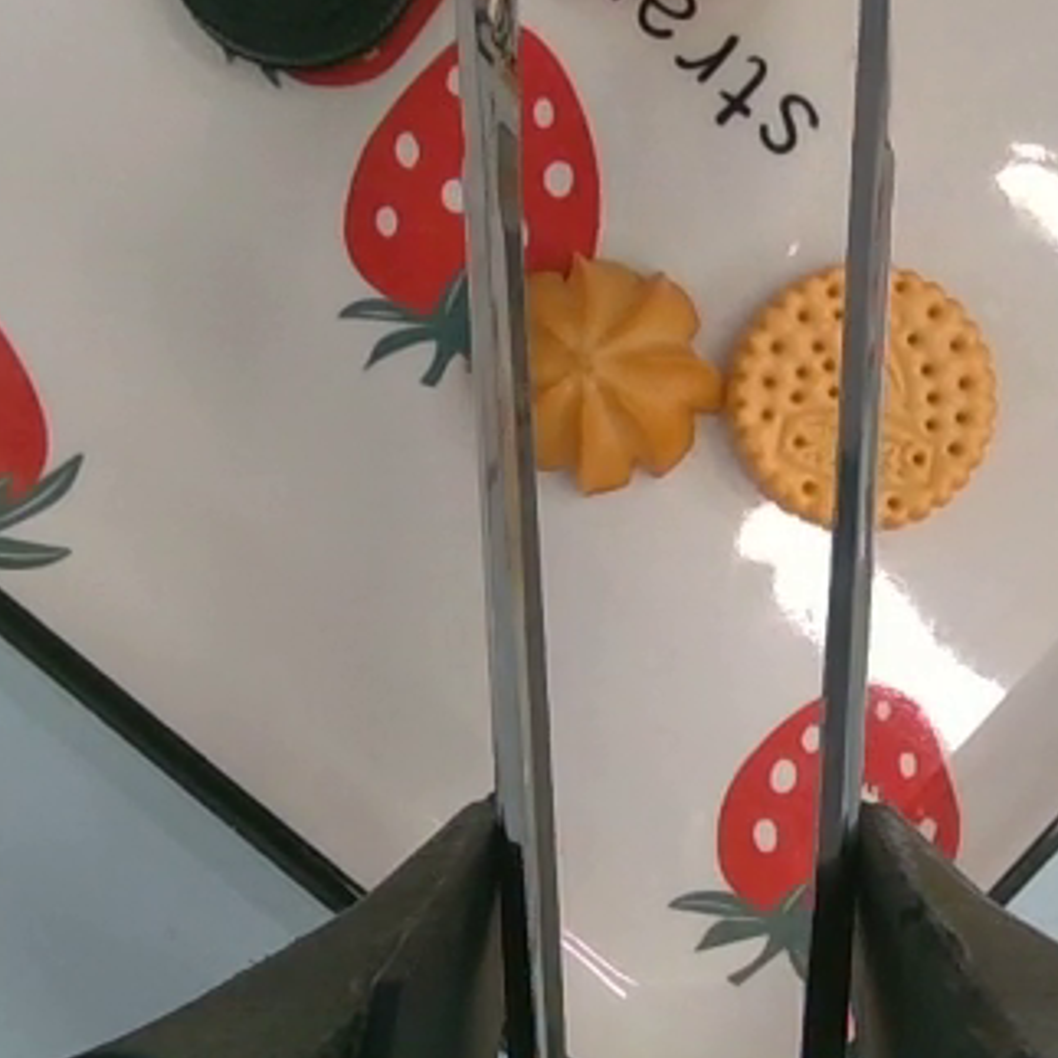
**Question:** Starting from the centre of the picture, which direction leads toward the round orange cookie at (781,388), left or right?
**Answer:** right

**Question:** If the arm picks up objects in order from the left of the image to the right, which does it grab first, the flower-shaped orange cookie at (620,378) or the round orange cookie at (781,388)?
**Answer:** the flower-shaped orange cookie

